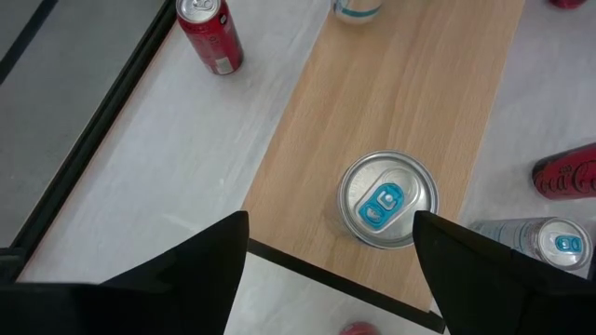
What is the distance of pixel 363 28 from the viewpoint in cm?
32.2

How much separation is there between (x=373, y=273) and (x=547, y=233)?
18.0cm

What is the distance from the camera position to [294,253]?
0.28m

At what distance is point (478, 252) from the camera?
72 mm

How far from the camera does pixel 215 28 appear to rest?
1.206ft

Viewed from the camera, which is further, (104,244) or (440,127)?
(104,244)

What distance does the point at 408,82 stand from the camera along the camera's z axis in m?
0.31

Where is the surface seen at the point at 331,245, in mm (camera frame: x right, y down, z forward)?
(29, 69, 278)

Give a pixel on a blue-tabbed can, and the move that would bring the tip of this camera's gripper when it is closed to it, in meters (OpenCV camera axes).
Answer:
(388, 199), offset (0.036, -0.004, 0.047)

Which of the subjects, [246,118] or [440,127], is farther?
[246,118]

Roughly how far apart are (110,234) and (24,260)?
11.7 cm

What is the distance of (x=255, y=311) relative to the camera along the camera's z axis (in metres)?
0.41

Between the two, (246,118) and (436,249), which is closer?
(436,249)

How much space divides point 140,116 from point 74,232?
0.19 metres

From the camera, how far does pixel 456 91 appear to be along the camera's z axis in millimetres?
308

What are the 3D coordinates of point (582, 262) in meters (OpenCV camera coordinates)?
(0.269, 0.089, 0.285)

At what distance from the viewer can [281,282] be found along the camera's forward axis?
0.41 meters

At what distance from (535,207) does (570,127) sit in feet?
0.46
